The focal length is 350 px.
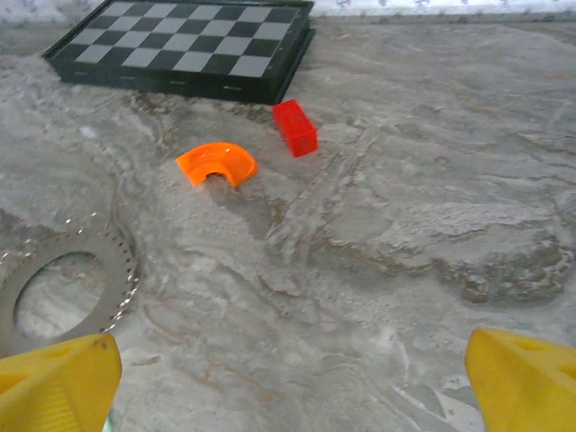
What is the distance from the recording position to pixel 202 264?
0.33 m

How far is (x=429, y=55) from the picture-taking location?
463 mm

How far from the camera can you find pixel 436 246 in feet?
1.01

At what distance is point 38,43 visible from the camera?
0.61 m

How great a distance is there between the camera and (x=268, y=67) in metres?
0.42

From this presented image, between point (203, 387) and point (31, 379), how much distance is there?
22.0 centimetres

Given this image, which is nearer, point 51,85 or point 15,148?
point 15,148

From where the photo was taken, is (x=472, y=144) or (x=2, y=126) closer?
(x=472, y=144)

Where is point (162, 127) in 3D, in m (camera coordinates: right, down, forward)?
(-0.160, -0.112, 0.442)

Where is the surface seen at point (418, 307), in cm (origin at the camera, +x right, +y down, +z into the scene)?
(10.3, 7.3, 28.0)

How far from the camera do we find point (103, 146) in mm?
435

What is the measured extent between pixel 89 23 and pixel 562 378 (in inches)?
26.76

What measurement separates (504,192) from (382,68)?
22.8 centimetres

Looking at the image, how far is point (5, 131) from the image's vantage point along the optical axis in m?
0.47

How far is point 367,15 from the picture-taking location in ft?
1.78

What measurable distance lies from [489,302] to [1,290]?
0.44 metres

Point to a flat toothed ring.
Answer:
(119,261)

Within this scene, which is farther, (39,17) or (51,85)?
(39,17)
